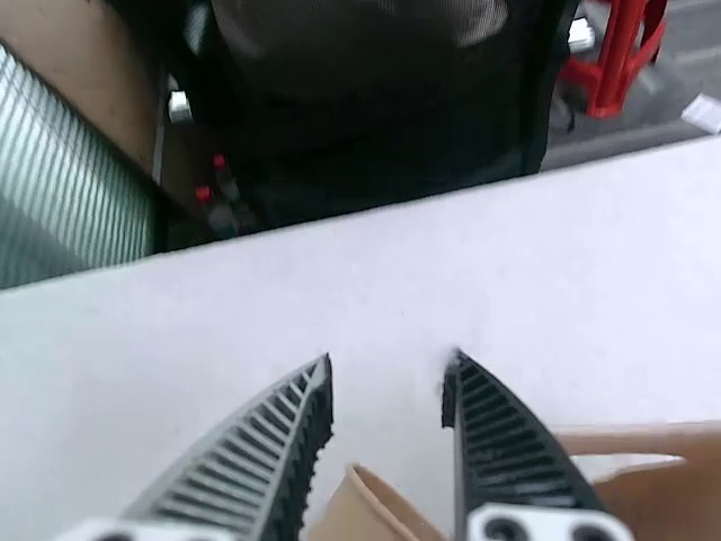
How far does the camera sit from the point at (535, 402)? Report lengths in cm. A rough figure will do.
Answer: 29 cm
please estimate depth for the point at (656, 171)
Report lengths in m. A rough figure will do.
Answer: 0.36 m
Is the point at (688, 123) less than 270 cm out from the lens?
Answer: yes
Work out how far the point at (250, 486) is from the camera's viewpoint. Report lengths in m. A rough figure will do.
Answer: 0.09 m
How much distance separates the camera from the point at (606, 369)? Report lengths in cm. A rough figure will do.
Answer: 29 cm
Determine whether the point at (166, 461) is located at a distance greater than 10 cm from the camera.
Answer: yes
